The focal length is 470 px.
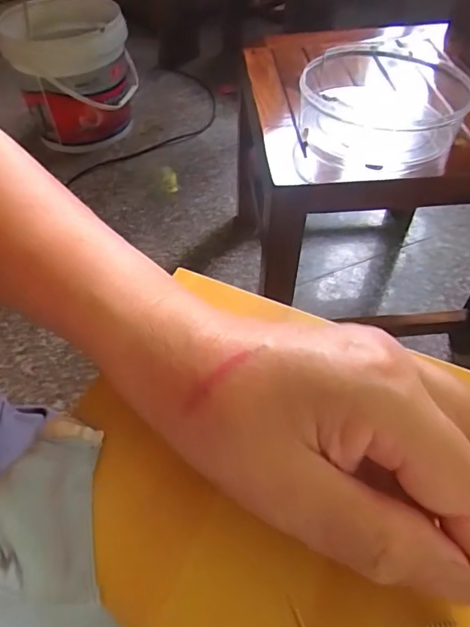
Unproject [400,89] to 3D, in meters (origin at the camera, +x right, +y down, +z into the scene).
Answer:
(0.240, -0.327, 0.679)

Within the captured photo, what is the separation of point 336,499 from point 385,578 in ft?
0.082

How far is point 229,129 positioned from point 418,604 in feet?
4.325

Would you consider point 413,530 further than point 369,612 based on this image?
No

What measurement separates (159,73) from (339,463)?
1.654m

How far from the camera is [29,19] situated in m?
1.163

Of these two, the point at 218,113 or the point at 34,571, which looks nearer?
the point at 34,571

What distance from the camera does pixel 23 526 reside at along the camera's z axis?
175 mm

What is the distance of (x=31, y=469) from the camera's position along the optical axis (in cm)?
18.9

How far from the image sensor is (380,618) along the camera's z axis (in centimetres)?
16.5

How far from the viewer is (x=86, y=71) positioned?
1.078 m

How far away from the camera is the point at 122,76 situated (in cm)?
118.6

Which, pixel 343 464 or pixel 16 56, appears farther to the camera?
pixel 16 56

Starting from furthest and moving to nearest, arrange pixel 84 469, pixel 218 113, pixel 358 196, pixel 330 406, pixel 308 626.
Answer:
pixel 218 113, pixel 358 196, pixel 84 469, pixel 308 626, pixel 330 406

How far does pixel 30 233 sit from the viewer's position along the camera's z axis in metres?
0.186

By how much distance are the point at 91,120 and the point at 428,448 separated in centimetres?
130.2

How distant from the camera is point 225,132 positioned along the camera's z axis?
1314 mm

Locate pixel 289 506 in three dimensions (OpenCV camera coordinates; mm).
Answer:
(15, 55, 139)

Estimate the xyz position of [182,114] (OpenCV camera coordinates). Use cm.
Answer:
(-16.8, -63.3, 144.5)

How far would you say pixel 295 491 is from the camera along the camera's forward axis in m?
0.138

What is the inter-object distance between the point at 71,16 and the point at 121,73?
21.2 centimetres

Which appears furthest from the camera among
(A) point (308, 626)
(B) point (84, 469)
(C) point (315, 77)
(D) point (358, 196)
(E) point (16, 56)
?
(E) point (16, 56)

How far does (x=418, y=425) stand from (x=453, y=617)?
0.081 meters
